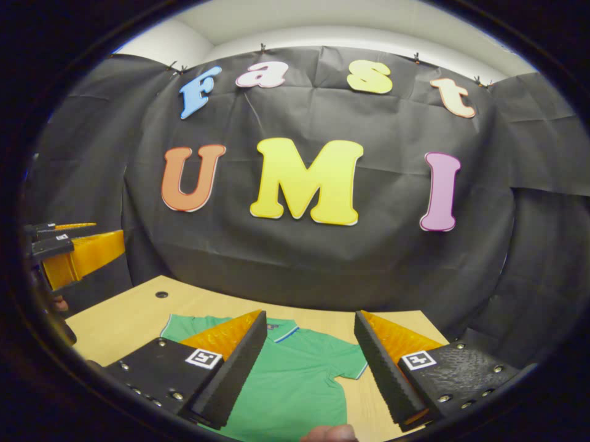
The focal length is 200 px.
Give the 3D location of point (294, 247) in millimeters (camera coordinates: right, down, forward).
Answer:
(-2, 97, 627)

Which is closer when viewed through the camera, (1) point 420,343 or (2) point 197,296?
(1) point 420,343

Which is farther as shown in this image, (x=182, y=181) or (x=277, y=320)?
(x=182, y=181)

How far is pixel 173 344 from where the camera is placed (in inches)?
2.53

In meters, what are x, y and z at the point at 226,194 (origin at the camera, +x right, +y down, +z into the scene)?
(-0.243, -0.107, 0.660)

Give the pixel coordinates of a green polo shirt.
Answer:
(299,381)

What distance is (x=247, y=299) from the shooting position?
68.0 cm

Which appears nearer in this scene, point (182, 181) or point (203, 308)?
point (203, 308)

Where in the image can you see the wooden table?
[120,320]

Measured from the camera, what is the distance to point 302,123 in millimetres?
623

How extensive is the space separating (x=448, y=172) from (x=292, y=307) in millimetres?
792

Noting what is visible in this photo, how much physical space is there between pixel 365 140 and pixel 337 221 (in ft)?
1.096

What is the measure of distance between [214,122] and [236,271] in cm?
67.3

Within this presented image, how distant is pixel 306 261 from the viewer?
62.4 cm

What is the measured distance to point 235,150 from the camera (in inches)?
25.75

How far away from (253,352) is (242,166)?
0.656 metres

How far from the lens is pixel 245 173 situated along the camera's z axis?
65.1cm

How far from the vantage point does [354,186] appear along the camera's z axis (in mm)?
594

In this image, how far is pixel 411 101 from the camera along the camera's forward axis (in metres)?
0.559
